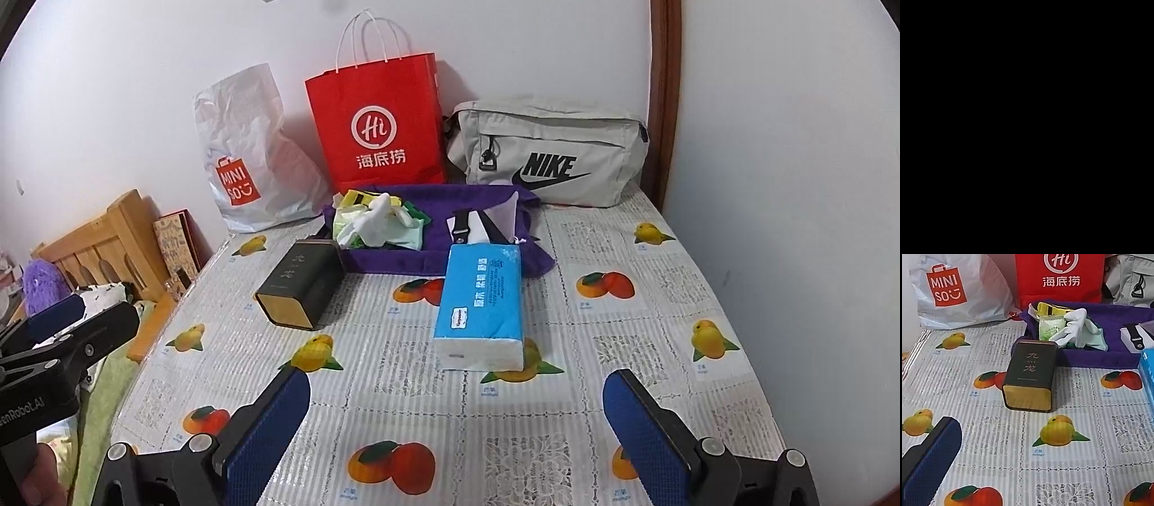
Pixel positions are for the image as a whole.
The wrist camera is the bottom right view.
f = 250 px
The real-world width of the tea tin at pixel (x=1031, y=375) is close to 7.7 cm.
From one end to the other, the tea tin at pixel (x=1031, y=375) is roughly 12.9 cm.
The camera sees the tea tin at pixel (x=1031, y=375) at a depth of 38.8 cm.
